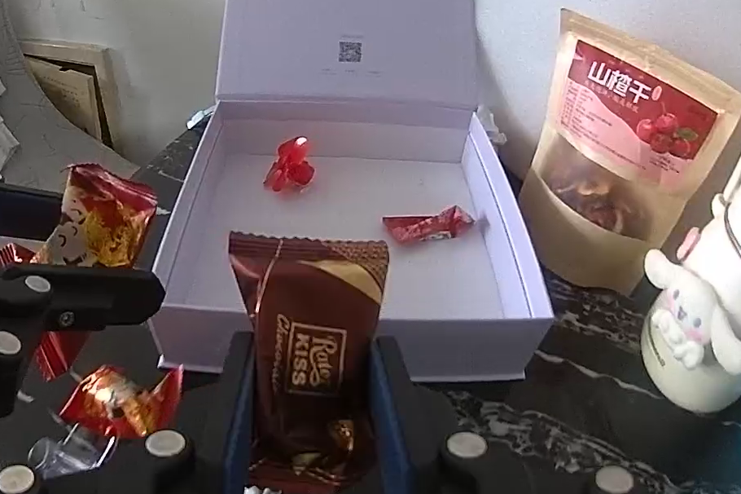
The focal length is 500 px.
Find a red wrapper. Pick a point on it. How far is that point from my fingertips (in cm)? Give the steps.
Where the fingertips would meet: at (315, 353), depth ≈ 12.9 cm
Red wrapper: at (447, 223), depth ≈ 36.5 cm
Forward = object depth - fingertip depth = 36.5 - 12.9 = 23.6 cm
Right of the fingertips ≈ 10.1 cm
Down from the fingertips ≈ -3.1 cm
Distance = sqrt(forward^2 + right^2 + down^2) = sqrt(23.6^2 + 10.1^2 + (-3.1)^2) = 25.9 cm
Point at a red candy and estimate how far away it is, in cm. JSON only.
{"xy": [289, 172], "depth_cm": 40.2}
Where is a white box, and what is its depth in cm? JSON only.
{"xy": [348, 43], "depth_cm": 41.1}
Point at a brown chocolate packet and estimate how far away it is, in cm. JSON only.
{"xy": [312, 297], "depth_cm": 12.0}
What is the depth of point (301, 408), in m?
0.11
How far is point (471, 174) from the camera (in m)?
0.41
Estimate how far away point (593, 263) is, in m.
0.32
